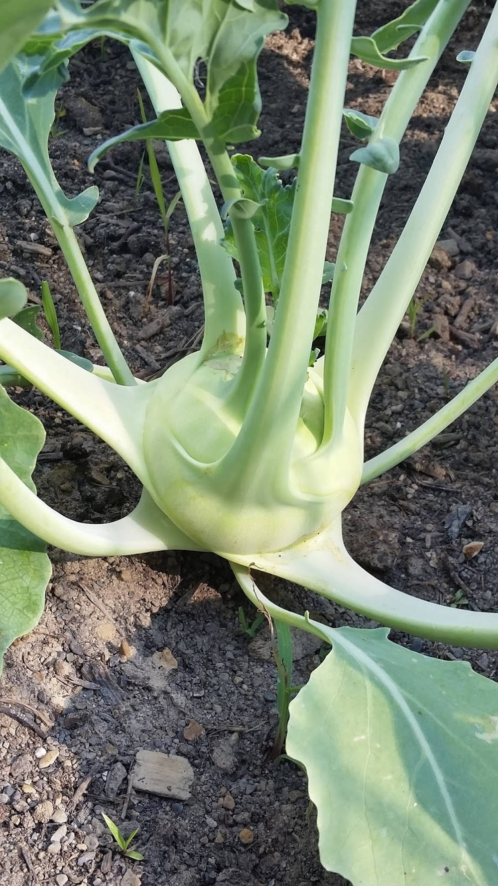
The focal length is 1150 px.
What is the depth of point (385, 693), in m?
0.464
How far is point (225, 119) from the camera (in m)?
0.432
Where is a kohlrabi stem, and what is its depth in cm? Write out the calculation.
Location: (239, 232)
Opposite edges: (160, 44), (250, 397)
Apparent size = sqrt((250 - 160)^2 + (397 - 44)^2) = 364 px
Real size: about 14.5 cm
Distance = focal length * real size / apparent size = 1150 * 14.5 / 364 = 45.8 cm
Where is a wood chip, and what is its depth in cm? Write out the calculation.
Location: (163, 774)
Opposite edges: (135, 765), (190, 784)
Apparent size = sqrt((190 - 135)^2 + (784 - 765)^2) = 58 px
Real size: about 2.5 cm
Distance = focal length * real size / apparent size = 1150 * 2.5 / 58 = 49.6 cm
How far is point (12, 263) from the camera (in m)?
0.730
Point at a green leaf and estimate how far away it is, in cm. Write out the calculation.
Location: (266, 218)
Opposite edges: (252, 158), (277, 298)
Apparent size = sqrt((277 - 252)^2 + (298 - 158)^2) = 142 px
Real size: about 6.1 cm
Distance = focal length * real size / apparent size = 1150 * 6.1 / 142 = 49.4 cm
